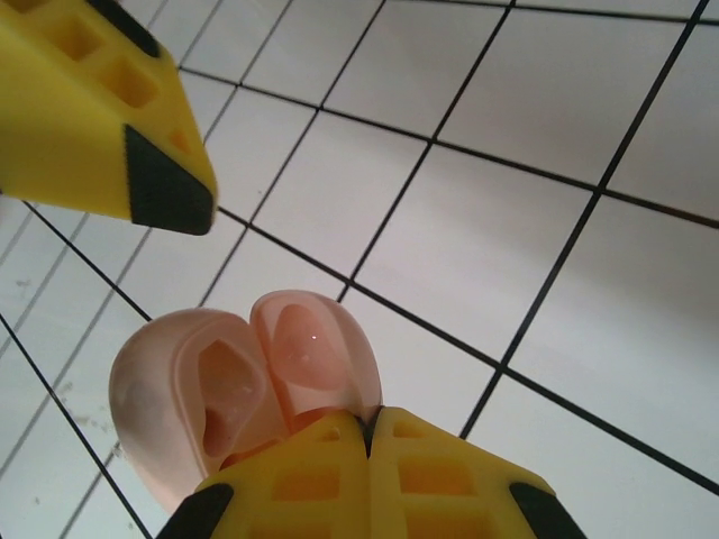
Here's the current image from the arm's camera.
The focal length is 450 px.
**What's the camera's distance to the point at [567, 17]?**
25 cm

**The point at [189, 253]: more than 20 cm from the lens or not? Return a boolean.**
True

**Need the camera-distance difference: the point at [574, 115] minus the case seen at [242, 382].**
15 cm

**distance the case seen at [242, 382] and the point at [430, 254]**
18 cm

**which is nearer, the point at [434, 456] or the point at [430, 254]**
The point at [434, 456]

**At what distance from the camera does the point at [38, 151] appear?**
9 cm

**please estimate depth for the point at [495, 494]**
6 cm

